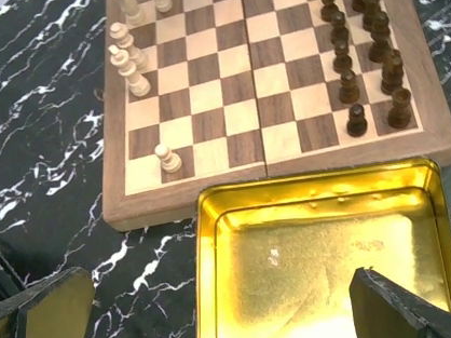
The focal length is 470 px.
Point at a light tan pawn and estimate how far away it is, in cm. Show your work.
Pixel: (138, 84)
Edge pixels: (110, 46), (145, 94)
Apparent span = √((145 - 110)² + (94 - 46)²) = 59 px
Real span ≈ 5.4 cm
Depth = focal length · real span / apparent span = 470 · 5.4 / 59 = 43.0 cm
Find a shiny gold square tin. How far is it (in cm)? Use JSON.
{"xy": [294, 229], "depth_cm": 36.8}
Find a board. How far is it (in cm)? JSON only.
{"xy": [240, 106], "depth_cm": 39.8}
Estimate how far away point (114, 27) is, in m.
0.40
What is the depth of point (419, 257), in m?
0.34
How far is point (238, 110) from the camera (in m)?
0.40
